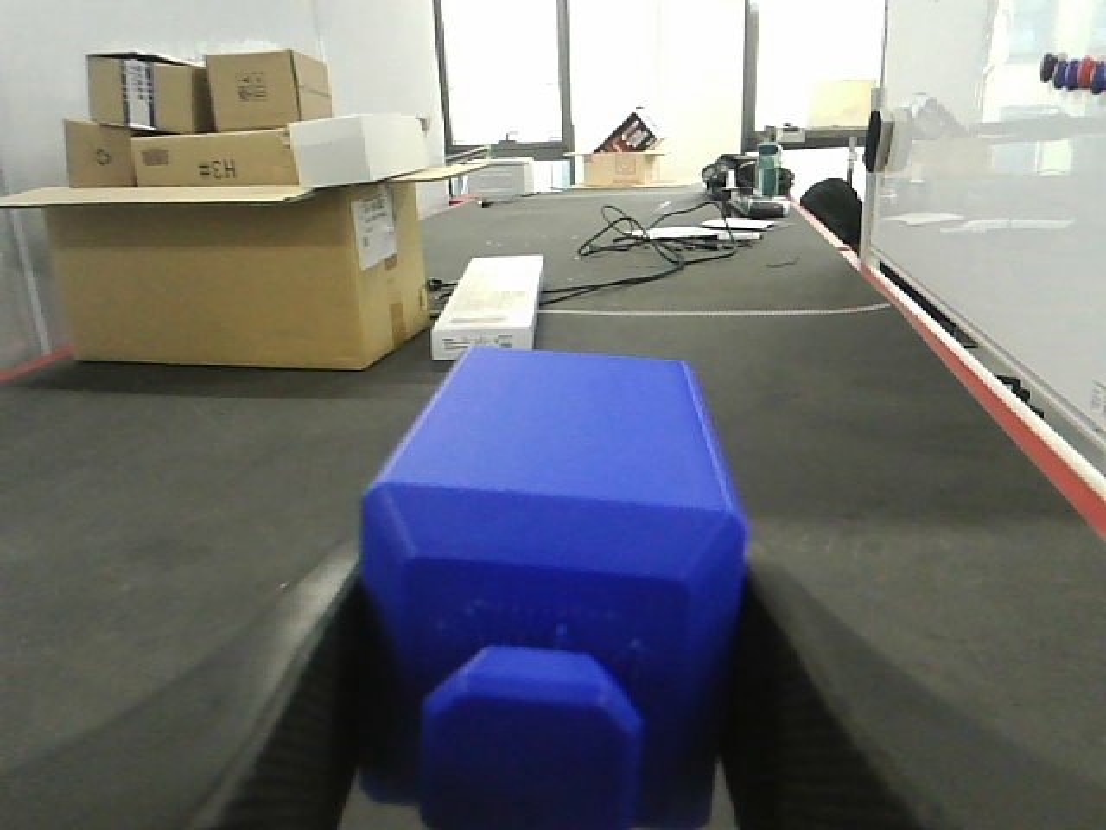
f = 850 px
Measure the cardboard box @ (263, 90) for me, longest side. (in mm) About 170 millimeters, I think.
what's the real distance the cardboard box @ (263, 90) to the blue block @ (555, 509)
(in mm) About 1169 millimeters, straight-line.
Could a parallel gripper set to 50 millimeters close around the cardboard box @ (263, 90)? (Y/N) N
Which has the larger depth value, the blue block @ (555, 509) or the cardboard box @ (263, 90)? The farther one is the cardboard box.
